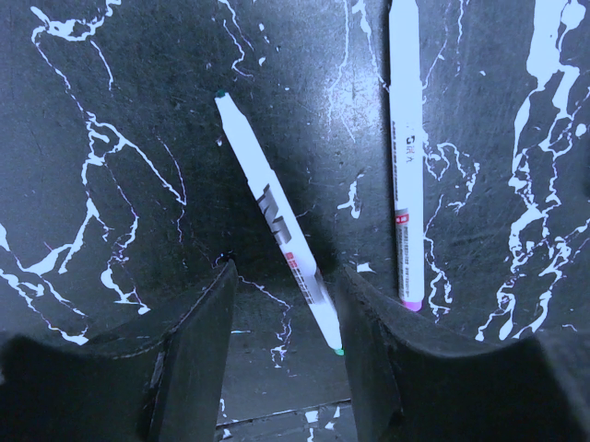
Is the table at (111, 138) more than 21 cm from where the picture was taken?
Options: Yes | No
No
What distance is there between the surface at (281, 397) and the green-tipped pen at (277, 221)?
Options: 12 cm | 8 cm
12 cm
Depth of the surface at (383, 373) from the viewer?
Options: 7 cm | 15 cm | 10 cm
7 cm
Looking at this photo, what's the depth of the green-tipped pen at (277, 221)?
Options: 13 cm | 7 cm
13 cm
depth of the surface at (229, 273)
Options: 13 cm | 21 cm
13 cm
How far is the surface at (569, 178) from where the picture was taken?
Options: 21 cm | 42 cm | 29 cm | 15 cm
15 cm
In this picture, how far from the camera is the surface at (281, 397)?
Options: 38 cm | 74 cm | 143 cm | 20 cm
20 cm
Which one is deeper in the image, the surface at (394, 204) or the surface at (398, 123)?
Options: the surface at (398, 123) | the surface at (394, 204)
the surface at (394, 204)
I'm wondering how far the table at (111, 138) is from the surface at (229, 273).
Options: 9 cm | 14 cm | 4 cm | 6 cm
6 cm
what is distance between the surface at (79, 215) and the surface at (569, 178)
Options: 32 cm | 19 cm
19 cm
